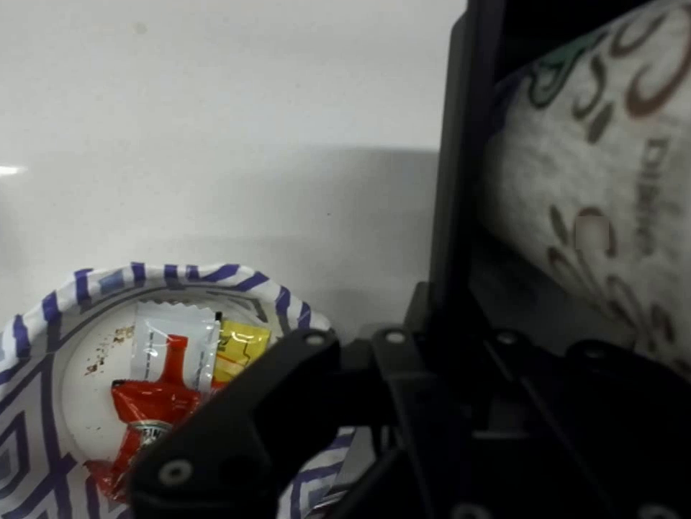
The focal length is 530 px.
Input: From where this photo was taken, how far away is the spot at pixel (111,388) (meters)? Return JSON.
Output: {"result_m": 0.225}
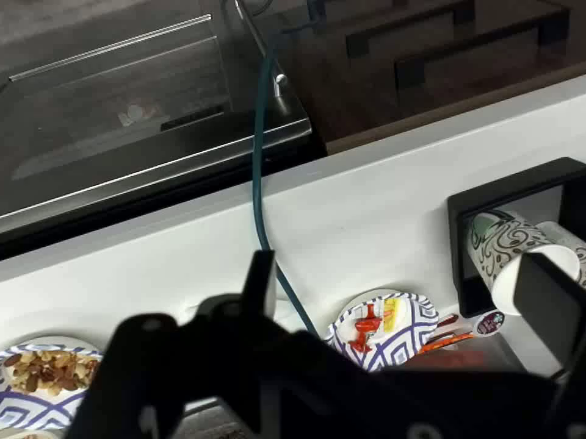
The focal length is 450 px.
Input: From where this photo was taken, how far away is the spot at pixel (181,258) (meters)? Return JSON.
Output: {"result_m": 0.469}
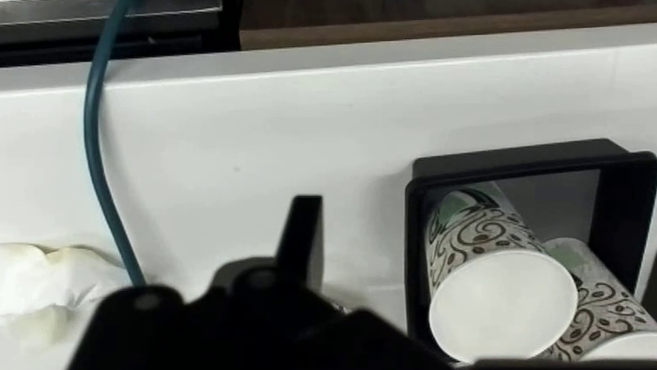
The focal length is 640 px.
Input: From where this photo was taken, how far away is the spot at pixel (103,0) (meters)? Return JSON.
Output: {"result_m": 0.410}
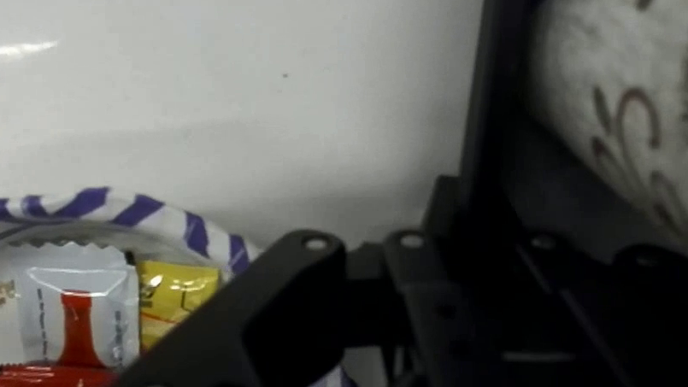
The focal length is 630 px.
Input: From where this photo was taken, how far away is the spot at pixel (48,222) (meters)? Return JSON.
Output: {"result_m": 0.164}
